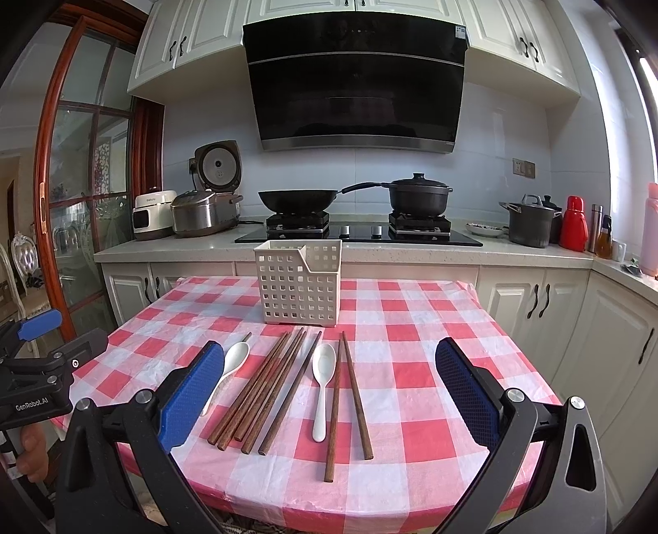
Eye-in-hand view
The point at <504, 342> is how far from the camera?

about 37.2 cm

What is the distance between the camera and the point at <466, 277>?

about 68.2 cm

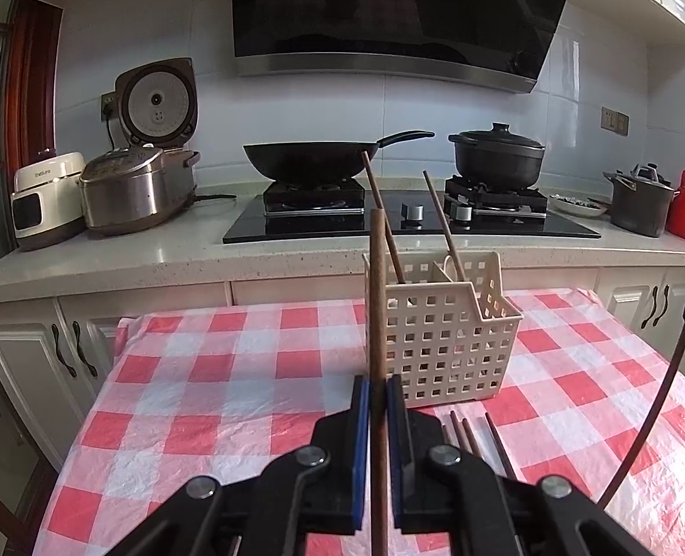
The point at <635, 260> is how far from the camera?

about 60.7 cm

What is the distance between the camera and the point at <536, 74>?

about 87.0 cm

